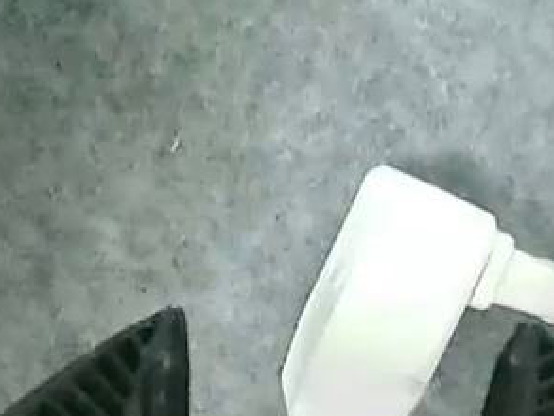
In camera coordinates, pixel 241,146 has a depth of 7.0 inches.
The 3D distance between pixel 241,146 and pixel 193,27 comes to 1.0 inches.
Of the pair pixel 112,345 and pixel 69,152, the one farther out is pixel 69,152.
